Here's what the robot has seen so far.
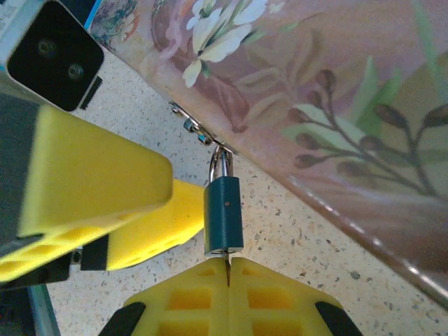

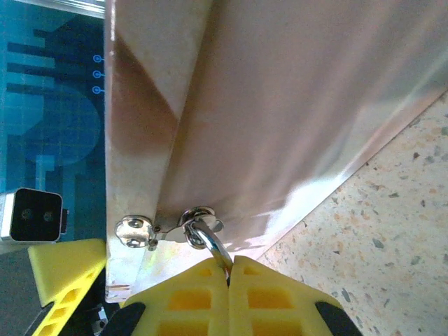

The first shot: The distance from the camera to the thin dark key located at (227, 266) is 8.4 cm.
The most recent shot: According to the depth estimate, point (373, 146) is 8.9 cm from the camera.
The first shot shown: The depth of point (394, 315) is 10.2 cm.
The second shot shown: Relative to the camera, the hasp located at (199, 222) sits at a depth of 8.9 cm.
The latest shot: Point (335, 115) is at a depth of 6.9 cm.
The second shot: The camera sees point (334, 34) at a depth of 5.0 cm.
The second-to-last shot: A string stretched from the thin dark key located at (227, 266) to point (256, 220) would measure 7.1 cm.
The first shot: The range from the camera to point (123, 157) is 7.8 cm.
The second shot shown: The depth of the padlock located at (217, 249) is 8.5 cm.
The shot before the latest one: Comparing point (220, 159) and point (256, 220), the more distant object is point (256, 220).
